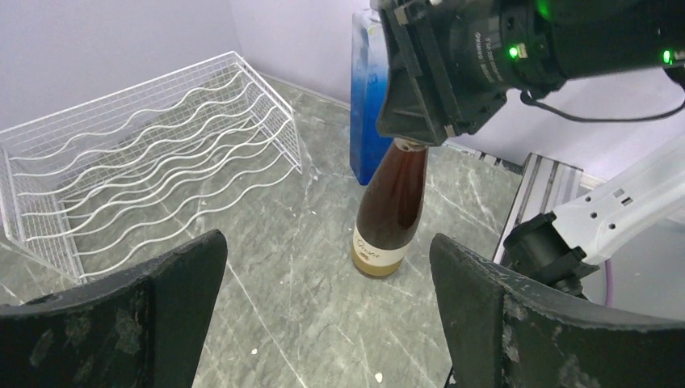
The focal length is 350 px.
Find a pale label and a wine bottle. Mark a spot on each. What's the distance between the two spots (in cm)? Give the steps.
Pale label: at (379, 258), depth ≈ 44.1 cm
Wine bottle: at (391, 206), depth ≈ 36.6 cm
Gap in the image plane ≈ 6.8 cm
Depth gap = 44.1 − 36.6 = 7.5 cm
Distance = √(gap in the image plane² + depth gap²) = √(6.8² + 7.5²) = 10.1 cm
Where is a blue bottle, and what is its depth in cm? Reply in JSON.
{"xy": [369, 145], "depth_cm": 54.9}
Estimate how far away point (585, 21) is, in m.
0.15
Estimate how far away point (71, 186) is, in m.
0.58
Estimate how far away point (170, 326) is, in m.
0.10
